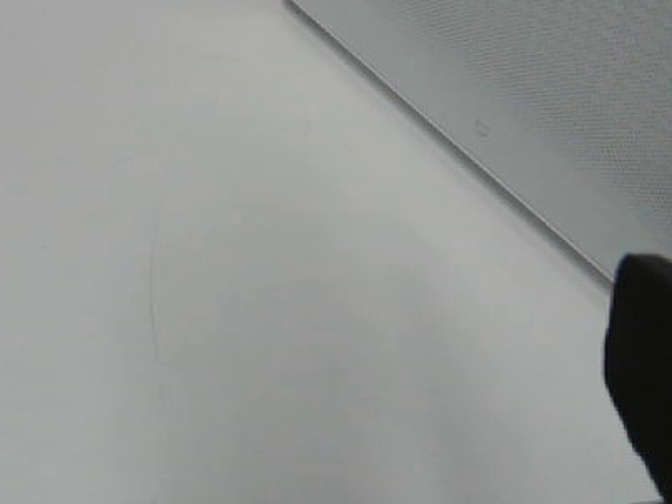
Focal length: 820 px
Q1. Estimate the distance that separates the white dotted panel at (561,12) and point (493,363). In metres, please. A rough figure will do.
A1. Around 0.16 metres, point to point.

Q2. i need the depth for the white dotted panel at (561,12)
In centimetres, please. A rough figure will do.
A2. It's 35 centimetres away.

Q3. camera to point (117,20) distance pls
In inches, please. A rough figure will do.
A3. It's roughly 20 inches from the lens.

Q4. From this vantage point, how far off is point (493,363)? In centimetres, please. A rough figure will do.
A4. I'd say 39 centimetres.

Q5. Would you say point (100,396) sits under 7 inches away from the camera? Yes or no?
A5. no

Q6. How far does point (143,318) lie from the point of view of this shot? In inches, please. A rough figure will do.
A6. 15 inches.

